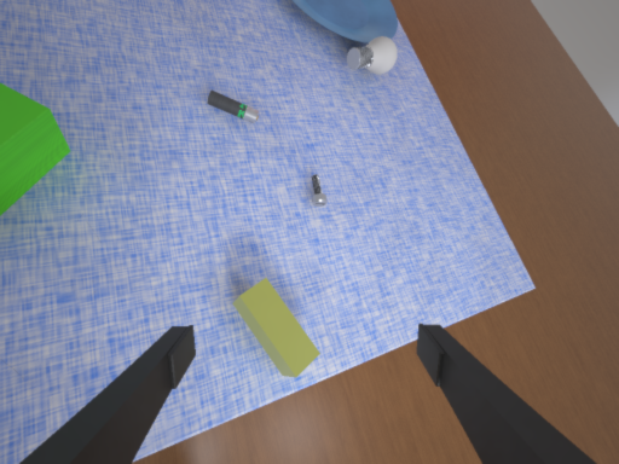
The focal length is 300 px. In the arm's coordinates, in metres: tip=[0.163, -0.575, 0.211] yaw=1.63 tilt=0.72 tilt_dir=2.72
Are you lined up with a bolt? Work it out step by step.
Bolt: at (318, 197)
Where the gripper would land, going straight down: (249, 349)
Error right in the image ~ 0.056 m
Error up in the image ~ 0.141 m
Image right, in the arm's axes = (cos(yaw), sin(yaw)) = (cos(1.63), sin(1.63)) = (-0.059, 0.998)
Image up, in the arm's axes = (-sin(yaw), cos(yaw)) = (-0.998, -0.059)
Move = error right * image right + error up * image up = 0.056 * (-0.059, 0.998) + 0.141 * (-0.998, -0.059) = (-0.144, 0.048) m
Target = tip + move = (0.163, -0.575) + (-0.144, 0.048) = (0.019, -0.527) m
Length of the move = sqrt((-0.144)**2 + 0.048**2) = 0.152 m
Lined up (within 0.02 m)? 0.152 >= 0.02, so no
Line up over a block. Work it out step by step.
Block: at (276, 329)
Where the gripper would land, going straight down: (249, 349)
Error right in the image ~ 0.012 m
Error up in the image ~ 0.012 m
Image right, in the arm's axes = (cos(yaw), sin(yaw)) = (cos(1.63), sin(1.63)) = (-0.059, 0.998)
Image up, in the arm's axes = (-sin(yaw), cos(yaw)) = (-0.998, -0.059)
Move = error right * image right + error up * image up = 0.012 * (-0.059, 0.998) + 0.012 * (-0.998, -0.059) = (-0.013, 0.011) m
Target = tip + move = (0.163, -0.575) + (-0.013, 0.011) = (0.150, -0.564) m
Length of the move = sqrt((-0.013)**2 + 0.011**2) = 0.017 m
Lined up before moving (within 0.02 m)? 0.017 < 0.02, so yes
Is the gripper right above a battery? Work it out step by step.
Battery: at (232, 106)
Where the gripper would land, going straight down: (249, 349)
Error right in the image ~ -0.036 m
Error up in the image ~ 0.228 m
Image right, in the arm's axes = (cos(yaw), sin(yaw)) = (cos(1.63), sin(1.63)) = (-0.059, 0.998)
Image up, in the arm's axes = (-sin(yaw), cos(yaw)) = (-0.998, -0.059)
Move = error right * image right + error up * image up = -0.036 * (-0.059, 0.998) + 0.228 * (-0.998, -0.059) = (-0.225, -0.049) m
Target = tip + move = (0.163, -0.575) + (-0.225, -0.049) = (-0.062, -0.624) m
Length of the move = sqrt((-0.225)**2 + (-0.049)**2) = 0.230 m
Lined up (within 0.02 m)? 0.230 >= 0.02, so no
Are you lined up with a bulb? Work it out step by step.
Bulb: at (374, 56)
Where the gripper would land, going straight down: (249, 349)
Error right in the image ~ 0.135 m
Error up in the image ~ 0.365 m
Image right, in the arm's axes = (cos(yaw), sin(yaw)) = (cos(1.63), sin(1.63)) = (-0.059, 0.998)
Image up, in the arm's axes = (-sin(yaw), cos(yaw)) = (-0.998, -0.059)
Move = error right * image right + error up * image up = 0.135 * (-0.059, 0.998) + 0.365 * (-0.998, -0.059) = (-0.372, 0.113) m
Target = tip + move = (0.163, -0.575) + (-0.372, 0.113) = (-0.209, -0.462) m
Length of the move = sqrt((-0.372)**2 + 0.113**2) = 0.389 m
Lined up (within 0.02 m)? 0.389 >= 0.02, so no
